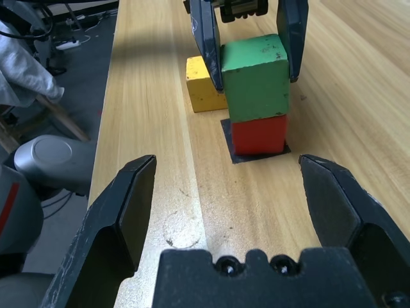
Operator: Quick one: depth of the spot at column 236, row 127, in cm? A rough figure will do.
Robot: 19 centimeters
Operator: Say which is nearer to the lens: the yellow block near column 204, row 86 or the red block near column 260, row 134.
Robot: The red block
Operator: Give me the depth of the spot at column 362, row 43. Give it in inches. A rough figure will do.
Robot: 11 inches
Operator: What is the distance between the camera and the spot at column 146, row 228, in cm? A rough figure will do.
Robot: 11 centimeters
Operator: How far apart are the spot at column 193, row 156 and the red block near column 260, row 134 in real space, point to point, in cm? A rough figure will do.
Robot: 6 centimeters
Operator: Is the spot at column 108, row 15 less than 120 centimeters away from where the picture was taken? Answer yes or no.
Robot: No
